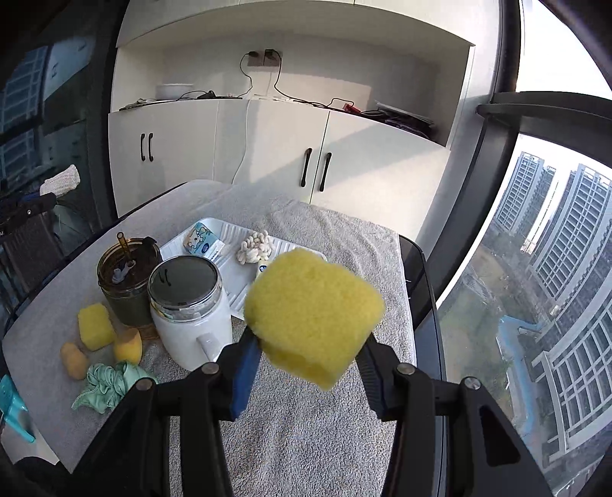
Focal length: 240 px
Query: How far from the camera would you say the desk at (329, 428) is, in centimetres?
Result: The desk at (329, 428) sits about 21.6 cm away.
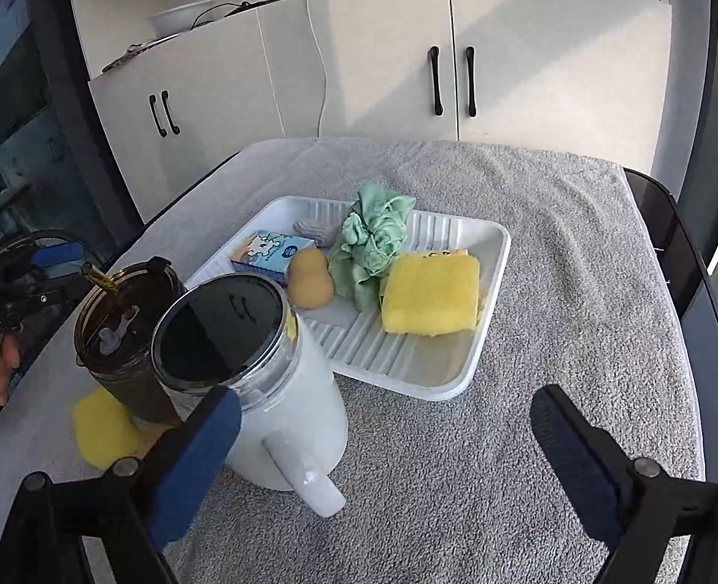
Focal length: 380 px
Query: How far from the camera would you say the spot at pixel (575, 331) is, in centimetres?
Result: The spot at pixel (575, 331) sits about 26.3 cm away.
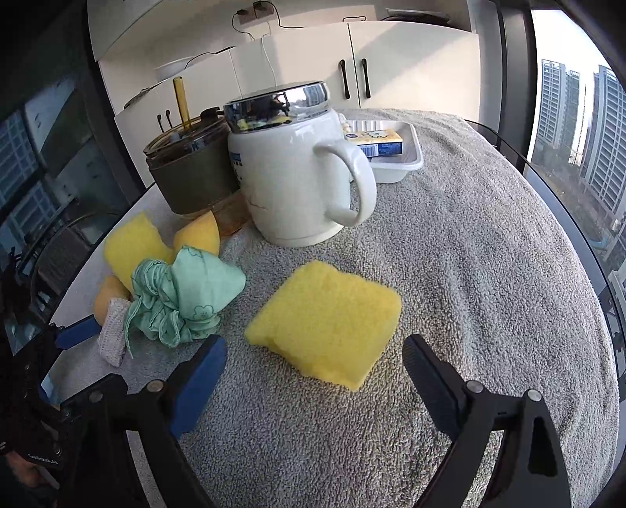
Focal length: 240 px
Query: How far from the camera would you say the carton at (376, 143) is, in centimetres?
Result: The carton at (376, 143) sits about 26.3 cm away.
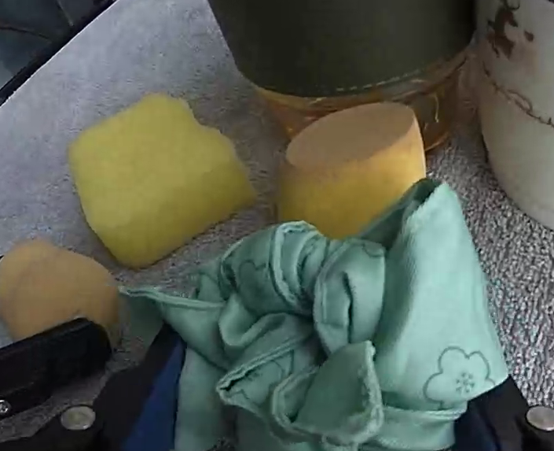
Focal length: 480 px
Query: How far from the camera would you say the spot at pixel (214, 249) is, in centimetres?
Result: The spot at pixel (214, 249) sits about 16.5 cm away.
